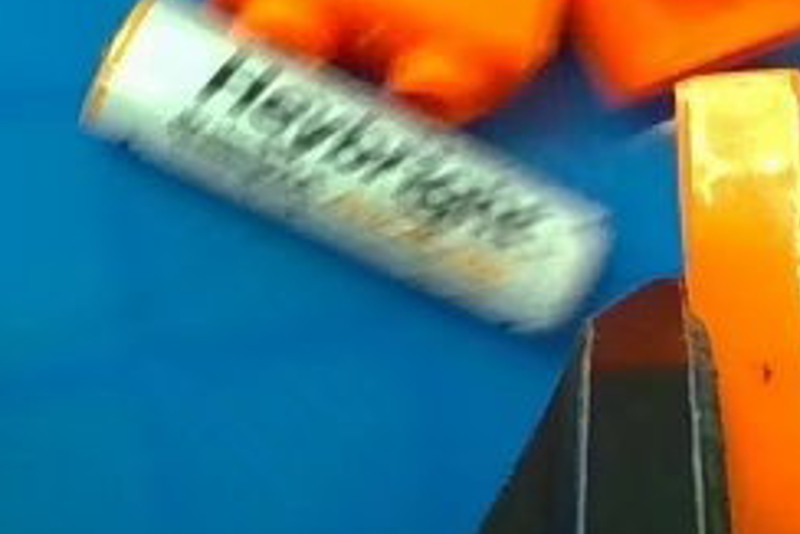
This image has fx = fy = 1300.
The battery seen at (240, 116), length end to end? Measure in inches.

2.0 inches

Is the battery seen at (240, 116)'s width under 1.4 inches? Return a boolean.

true

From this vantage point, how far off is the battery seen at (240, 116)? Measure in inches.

4.7 inches

